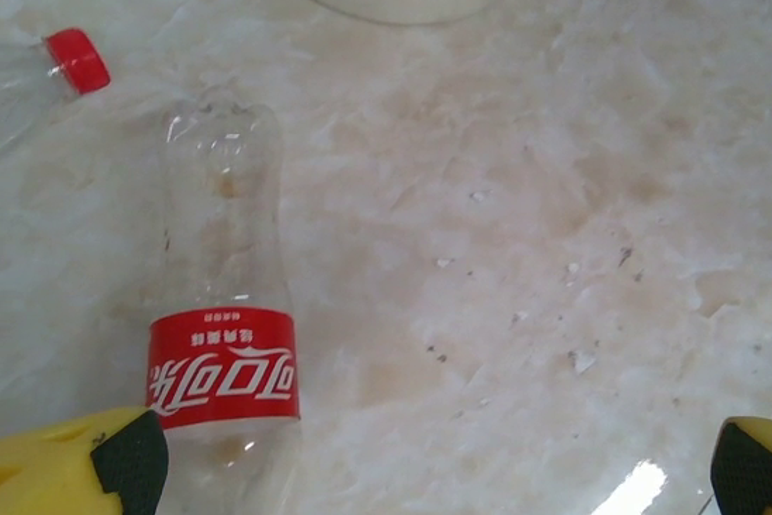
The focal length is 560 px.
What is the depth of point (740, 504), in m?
0.087
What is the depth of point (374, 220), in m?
0.323
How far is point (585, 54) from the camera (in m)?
0.415
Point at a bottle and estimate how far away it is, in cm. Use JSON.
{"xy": [223, 353], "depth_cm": 22.0}
